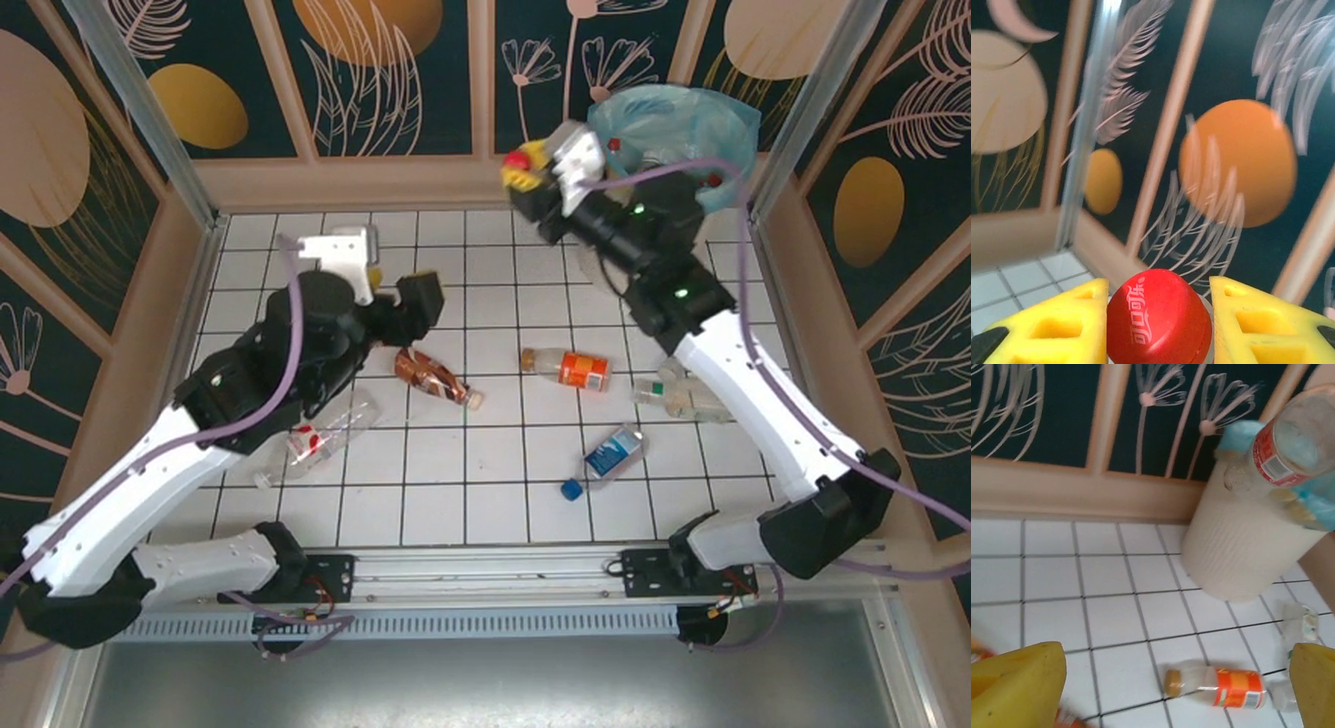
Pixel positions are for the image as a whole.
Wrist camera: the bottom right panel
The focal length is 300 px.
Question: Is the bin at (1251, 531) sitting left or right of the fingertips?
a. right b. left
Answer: a.

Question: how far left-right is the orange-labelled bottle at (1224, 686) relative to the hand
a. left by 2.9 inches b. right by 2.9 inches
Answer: b.

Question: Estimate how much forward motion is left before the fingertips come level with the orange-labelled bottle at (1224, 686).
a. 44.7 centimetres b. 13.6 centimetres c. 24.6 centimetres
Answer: c.

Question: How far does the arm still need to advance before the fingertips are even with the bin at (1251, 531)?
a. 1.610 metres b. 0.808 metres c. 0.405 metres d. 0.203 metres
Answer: c.

